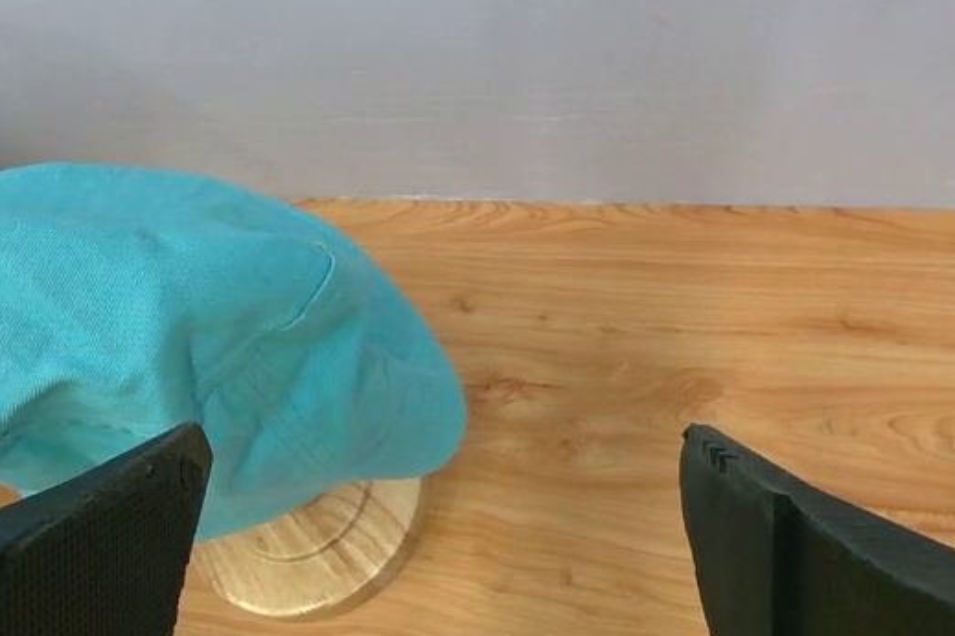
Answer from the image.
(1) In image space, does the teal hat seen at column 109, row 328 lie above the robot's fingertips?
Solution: Yes.
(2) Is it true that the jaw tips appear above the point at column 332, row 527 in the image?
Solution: Yes.
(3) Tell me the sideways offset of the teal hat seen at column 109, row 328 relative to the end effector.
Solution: Left 3.9 inches.
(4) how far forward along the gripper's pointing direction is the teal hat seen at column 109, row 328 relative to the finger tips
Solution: 2.6 inches.
